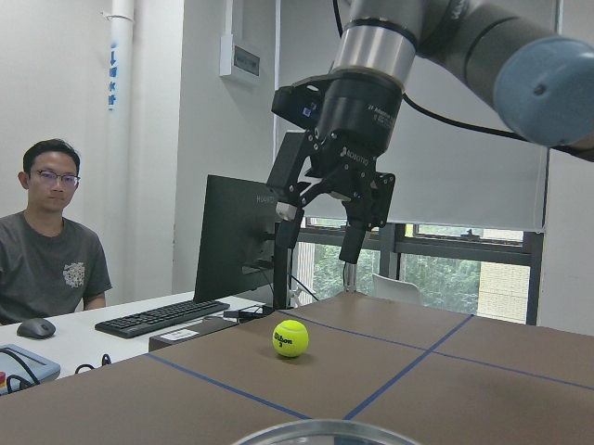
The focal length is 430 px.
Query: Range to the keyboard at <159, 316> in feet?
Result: 4.4
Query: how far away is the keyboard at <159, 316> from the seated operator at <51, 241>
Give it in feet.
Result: 1.9
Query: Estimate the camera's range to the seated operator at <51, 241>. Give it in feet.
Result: 5.2
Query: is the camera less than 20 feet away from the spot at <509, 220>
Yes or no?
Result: Yes.
